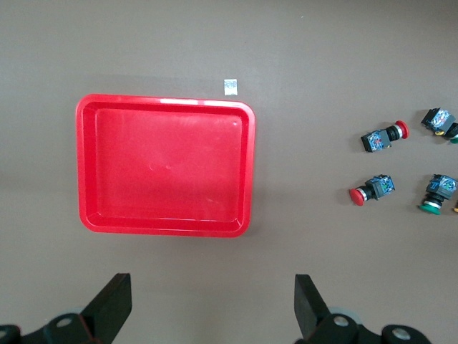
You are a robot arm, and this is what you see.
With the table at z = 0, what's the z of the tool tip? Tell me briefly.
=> The fingertips are 405 mm off the table.
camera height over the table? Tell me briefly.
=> The camera is 555 mm above the table.
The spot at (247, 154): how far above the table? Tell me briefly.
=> Measured up from the table, the spot at (247, 154) is at 31 mm.
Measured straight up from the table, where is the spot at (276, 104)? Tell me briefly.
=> Measured up from the table, the spot at (276, 104) is at 0 mm.
